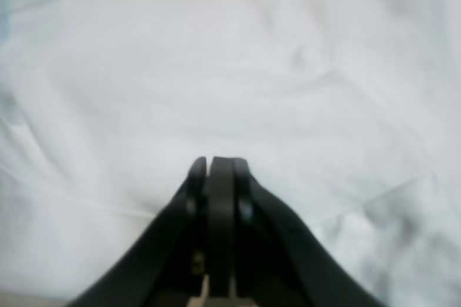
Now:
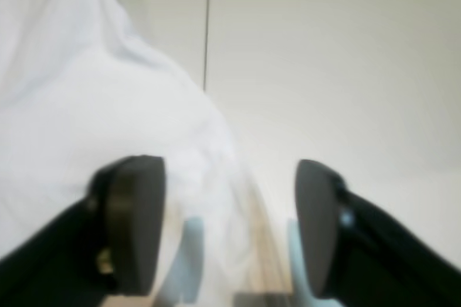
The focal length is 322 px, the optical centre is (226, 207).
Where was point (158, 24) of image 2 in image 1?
out of view
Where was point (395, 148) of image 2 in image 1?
out of view
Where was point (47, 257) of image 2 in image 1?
on the gripper
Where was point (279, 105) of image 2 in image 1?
out of view
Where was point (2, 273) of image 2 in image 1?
on the gripper
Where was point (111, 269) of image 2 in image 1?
on the gripper
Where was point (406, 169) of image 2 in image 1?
out of view
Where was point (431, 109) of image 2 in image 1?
out of view
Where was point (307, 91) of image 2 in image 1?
out of view
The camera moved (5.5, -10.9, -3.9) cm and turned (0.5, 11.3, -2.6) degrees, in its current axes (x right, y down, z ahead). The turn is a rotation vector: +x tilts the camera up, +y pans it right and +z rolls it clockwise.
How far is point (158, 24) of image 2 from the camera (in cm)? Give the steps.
Same point in image 1: out of view, so can't triangulate
Depth ≈ 20.4 cm
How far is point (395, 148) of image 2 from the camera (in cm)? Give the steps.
Same point in image 1: out of view, so can't triangulate
Depth ≈ 18.5 cm
